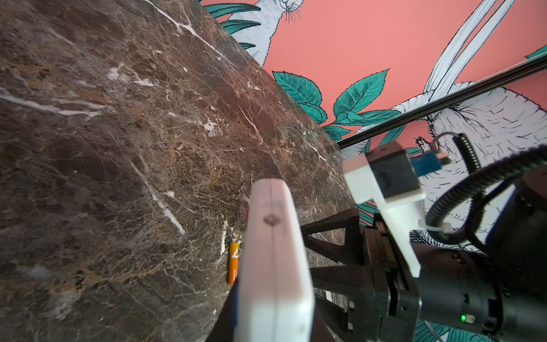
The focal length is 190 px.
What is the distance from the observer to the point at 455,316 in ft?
0.47

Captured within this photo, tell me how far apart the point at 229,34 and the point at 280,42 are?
145 mm

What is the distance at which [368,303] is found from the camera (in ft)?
0.45

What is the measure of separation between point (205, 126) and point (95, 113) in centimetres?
12.1

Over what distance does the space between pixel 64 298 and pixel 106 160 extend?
97mm

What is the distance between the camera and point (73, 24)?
7.14 inches

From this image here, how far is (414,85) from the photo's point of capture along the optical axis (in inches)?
26.62

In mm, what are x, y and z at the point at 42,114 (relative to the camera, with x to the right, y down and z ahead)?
(-173, -36, 147)

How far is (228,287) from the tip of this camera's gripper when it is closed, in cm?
16.2

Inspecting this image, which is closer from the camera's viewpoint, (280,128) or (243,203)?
(243,203)

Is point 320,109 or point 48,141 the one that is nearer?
point 48,141

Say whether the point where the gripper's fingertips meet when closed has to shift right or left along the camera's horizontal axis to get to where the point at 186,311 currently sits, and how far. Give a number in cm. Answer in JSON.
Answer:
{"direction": "left", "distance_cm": 7.7}

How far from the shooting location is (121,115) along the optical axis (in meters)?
0.19

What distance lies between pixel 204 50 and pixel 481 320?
42.9 centimetres

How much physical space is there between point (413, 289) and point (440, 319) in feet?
0.15

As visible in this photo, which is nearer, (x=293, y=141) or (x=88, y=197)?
(x=88, y=197)

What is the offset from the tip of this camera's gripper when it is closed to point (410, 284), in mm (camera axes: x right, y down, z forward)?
(102, 28, 42)

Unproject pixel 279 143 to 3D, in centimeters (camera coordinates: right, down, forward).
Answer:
(2.5, -4.6, 43.6)

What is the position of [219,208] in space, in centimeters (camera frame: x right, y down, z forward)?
(-6.3, 5.3, 25.1)

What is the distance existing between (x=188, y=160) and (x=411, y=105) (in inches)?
34.76

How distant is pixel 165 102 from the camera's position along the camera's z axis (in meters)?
0.23

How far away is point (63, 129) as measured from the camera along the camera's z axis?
6.04 inches

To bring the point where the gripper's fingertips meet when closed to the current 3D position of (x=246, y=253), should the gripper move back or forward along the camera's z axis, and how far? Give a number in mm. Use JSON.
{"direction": "back", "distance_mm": 34}

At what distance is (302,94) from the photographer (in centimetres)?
65.4

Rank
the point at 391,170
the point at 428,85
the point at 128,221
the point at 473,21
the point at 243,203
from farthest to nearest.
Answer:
the point at 428,85 → the point at 473,21 → the point at 243,203 → the point at 128,221 → the point at 391,170

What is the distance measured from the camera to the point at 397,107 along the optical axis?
2.521 ft

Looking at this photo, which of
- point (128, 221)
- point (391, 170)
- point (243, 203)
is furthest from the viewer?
point (243, 203)
